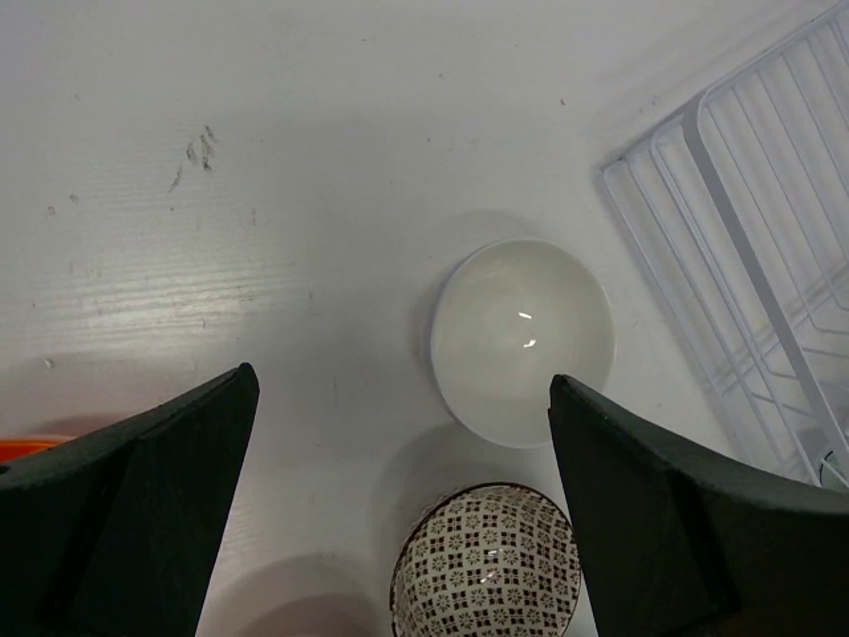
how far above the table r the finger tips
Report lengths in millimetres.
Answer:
178 mm
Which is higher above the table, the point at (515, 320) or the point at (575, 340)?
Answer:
the point at (575, 340)
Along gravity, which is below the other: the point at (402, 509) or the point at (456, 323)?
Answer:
the point at (402, 509)
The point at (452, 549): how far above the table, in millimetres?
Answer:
43 mm
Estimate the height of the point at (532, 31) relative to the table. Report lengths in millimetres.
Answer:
0 mm
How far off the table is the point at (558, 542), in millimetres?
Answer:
58 mm
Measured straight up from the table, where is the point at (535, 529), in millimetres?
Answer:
52 mm
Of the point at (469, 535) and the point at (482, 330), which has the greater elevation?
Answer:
the point at (469, 535)
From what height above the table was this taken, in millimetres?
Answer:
322 mm
